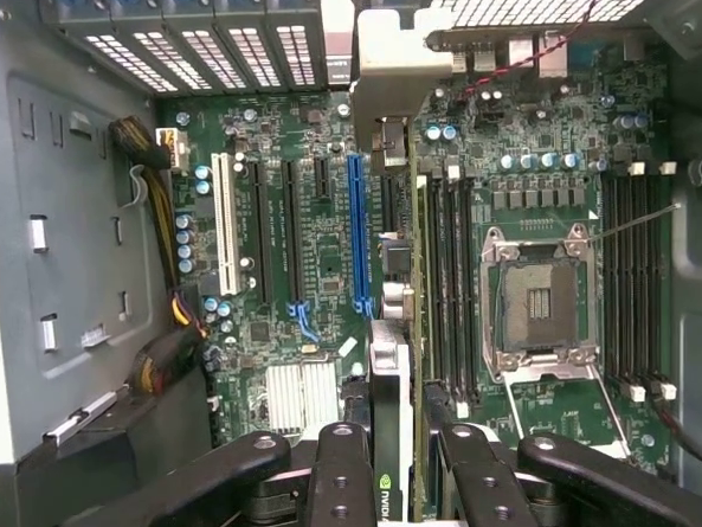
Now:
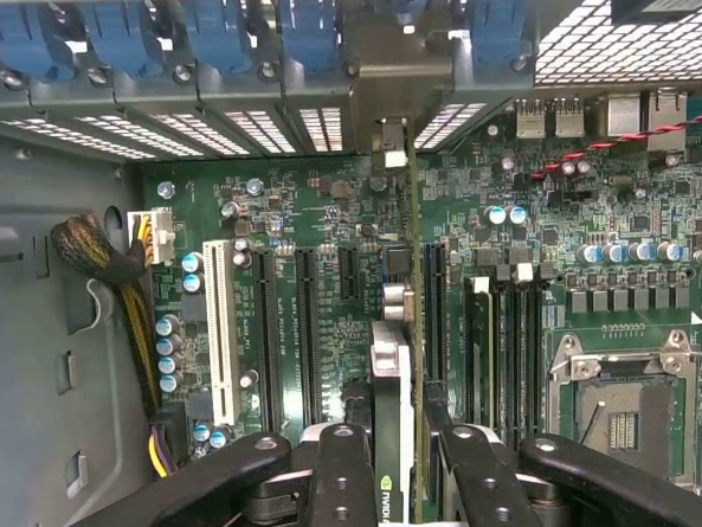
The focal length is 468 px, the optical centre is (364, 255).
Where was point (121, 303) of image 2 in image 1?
[151, 199]
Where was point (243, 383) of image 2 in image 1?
[242, 263]
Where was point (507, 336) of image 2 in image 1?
[445, 229]
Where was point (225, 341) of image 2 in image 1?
[229, 231]
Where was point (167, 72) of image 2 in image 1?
out of view
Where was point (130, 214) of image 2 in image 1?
[158, 130]
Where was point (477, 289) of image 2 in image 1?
[418, 185]
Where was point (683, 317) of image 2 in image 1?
[583, 214]
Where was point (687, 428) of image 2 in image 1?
[589, 301]
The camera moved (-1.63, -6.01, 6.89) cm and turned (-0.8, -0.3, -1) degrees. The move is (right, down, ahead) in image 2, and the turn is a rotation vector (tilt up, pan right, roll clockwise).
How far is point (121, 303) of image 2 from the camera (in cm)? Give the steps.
Same point in image 1: (151, 199)
Lens distortion: small
Without the rotation = (151, 199) rotated by (0.8, 0.3, 1) degrees = (155, 189)
Disparity in y = 189 − 303 = -114 px
Pixels from centre = 189 − 255 = -66 px
Depth = (focal length × move down − pixels from centre × move ahead) ÷ disparity = (468 × (-6.01) − (-66) × 6.89) ÷ (-114) = (-2812.68 − (-454.74)) ÷ (-114) = -2357.94 ÷ (-114) = 20.7 cm
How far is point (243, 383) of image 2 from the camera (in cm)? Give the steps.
Same point in image 1: (242, 263)
Lens distortion: small
Without the rotation = (242, 263) rotated by (0.8, 0.3, 1) degrees = (245, 254)
Disparity in y = 254 − 383 = -129 px
Pixels from centre = 254 − 255 = -1 px
Depth = (focal length × move down − pixels from centre × move ahead) ÷ disparity = (468 × (-6.01) − (-1) × 6.89) ÷ (-129) = (-2812.68 − (-6.89)) ÷ (-129) = -2805.79 ÷ (-129) = 21.8 cm
